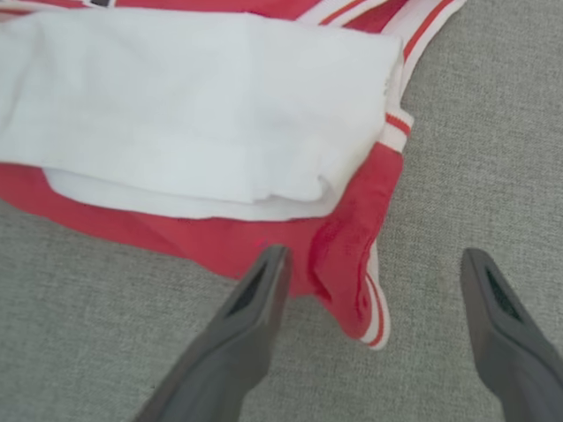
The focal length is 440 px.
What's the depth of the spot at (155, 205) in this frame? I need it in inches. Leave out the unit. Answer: 5.1
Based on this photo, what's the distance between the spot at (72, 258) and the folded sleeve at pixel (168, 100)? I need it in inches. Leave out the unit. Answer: 2.7
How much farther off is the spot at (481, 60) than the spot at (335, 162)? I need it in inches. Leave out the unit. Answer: 2.6
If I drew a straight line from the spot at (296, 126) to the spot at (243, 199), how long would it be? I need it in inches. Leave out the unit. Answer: 0.9
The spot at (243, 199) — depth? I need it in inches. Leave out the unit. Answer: 4.7
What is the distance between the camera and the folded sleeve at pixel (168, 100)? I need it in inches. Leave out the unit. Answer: 5.2
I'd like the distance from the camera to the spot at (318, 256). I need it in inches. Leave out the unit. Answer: 4.8
